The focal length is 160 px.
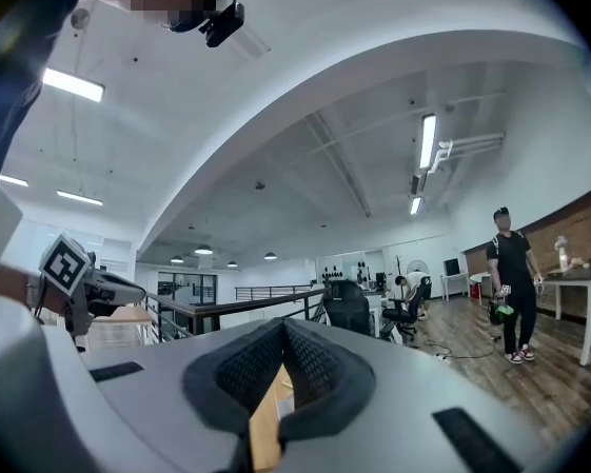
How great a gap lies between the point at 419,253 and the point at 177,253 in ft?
28.355

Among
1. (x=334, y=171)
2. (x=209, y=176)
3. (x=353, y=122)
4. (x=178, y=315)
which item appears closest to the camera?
(x=209, y=176)

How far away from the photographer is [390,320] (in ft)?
7.855

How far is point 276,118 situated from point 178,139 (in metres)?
2.302

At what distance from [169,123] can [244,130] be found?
2054 millimetres

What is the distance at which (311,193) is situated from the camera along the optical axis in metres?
4.208

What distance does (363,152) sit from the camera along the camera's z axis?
9.263 ft

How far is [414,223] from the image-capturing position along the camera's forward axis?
4.509 metres

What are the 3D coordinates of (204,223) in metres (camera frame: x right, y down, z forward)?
(-3.173, -0.460, 5.063)

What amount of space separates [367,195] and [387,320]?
331.9 cm

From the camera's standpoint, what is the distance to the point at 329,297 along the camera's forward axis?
1.478 m

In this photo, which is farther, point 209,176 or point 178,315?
point 178,315

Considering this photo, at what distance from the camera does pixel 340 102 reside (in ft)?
6.090

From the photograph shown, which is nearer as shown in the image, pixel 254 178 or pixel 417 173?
pixel 417 173

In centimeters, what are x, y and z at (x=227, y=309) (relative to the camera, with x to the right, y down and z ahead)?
(-52.6, 56.4, 109.4)

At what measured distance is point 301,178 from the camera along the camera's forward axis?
360.3 centimetres

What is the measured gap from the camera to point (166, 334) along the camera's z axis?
4.247 feet

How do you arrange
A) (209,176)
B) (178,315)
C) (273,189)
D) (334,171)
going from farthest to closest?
(178,315) → (273,189) → (334,171) → (209,176)

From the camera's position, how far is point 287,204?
471.1 centimetres

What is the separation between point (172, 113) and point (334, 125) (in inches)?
97.55

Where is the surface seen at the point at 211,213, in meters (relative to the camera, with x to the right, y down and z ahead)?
(-2.642, -0.744, 4.575)

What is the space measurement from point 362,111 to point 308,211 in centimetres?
340.5

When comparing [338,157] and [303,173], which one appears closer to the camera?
[338,157]
